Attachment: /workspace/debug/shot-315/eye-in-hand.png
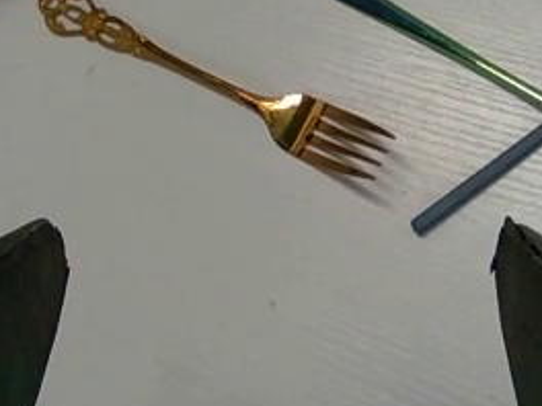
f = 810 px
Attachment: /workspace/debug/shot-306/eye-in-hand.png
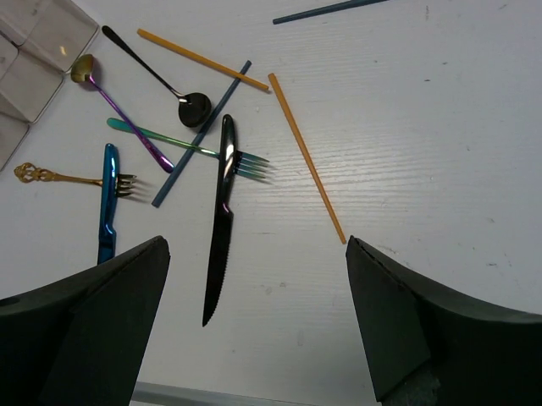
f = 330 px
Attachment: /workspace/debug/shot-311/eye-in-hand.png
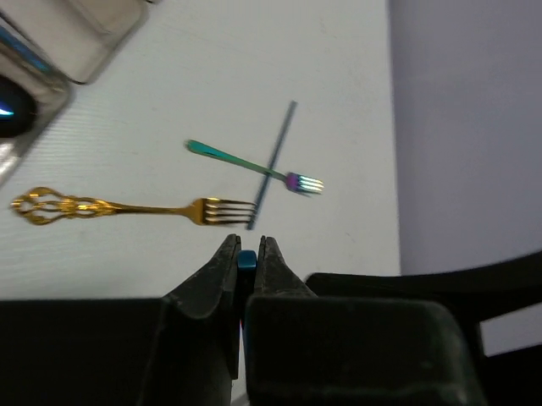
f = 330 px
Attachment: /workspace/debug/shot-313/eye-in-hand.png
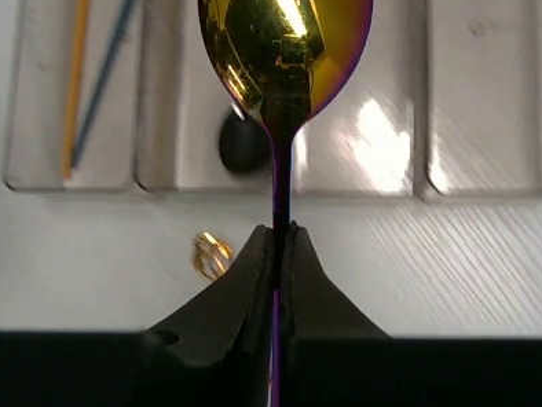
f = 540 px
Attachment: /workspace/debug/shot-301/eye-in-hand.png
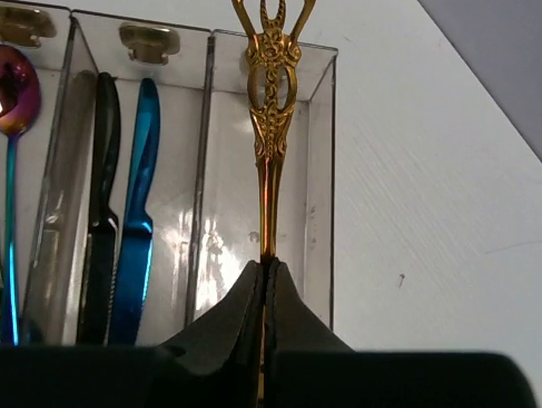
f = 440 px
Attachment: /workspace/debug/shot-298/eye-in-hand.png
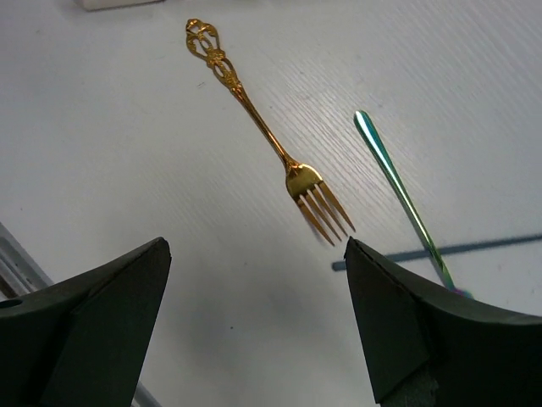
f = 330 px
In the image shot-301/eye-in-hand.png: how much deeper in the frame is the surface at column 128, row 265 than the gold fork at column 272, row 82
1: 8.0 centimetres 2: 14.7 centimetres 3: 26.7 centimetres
2
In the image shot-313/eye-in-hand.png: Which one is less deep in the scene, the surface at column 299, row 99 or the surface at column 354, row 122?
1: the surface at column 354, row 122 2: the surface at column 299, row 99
2
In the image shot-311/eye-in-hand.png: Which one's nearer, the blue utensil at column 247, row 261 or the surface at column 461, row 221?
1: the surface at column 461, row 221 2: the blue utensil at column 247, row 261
2
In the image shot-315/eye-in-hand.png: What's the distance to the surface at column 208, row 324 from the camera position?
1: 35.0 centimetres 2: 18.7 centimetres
1
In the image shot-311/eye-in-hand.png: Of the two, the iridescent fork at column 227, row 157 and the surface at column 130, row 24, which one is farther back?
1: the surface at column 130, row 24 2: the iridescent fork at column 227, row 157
2
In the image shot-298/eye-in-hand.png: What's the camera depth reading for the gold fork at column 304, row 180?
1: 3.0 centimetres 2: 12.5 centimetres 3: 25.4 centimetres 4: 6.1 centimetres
3
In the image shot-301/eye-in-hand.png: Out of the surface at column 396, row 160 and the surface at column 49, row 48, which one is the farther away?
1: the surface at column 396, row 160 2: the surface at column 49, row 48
1
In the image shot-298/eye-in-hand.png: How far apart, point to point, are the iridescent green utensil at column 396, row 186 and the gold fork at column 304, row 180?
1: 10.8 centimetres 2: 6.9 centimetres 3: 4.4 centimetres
2
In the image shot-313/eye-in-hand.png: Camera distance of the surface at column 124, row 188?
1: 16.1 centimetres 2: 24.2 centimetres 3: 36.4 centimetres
3
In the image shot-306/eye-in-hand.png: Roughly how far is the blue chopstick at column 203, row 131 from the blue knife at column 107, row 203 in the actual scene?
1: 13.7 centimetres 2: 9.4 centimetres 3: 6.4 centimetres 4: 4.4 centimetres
1
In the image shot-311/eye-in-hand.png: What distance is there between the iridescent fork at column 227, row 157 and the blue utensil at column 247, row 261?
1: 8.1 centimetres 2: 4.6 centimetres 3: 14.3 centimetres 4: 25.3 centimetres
4
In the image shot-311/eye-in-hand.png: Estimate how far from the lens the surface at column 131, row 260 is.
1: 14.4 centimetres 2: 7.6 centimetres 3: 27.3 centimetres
3
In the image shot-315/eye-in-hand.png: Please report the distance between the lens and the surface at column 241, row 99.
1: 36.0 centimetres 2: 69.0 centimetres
1
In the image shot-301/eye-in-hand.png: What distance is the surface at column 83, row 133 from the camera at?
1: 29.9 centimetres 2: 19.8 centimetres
1
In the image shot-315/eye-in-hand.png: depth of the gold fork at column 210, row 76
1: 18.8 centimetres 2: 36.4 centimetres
2
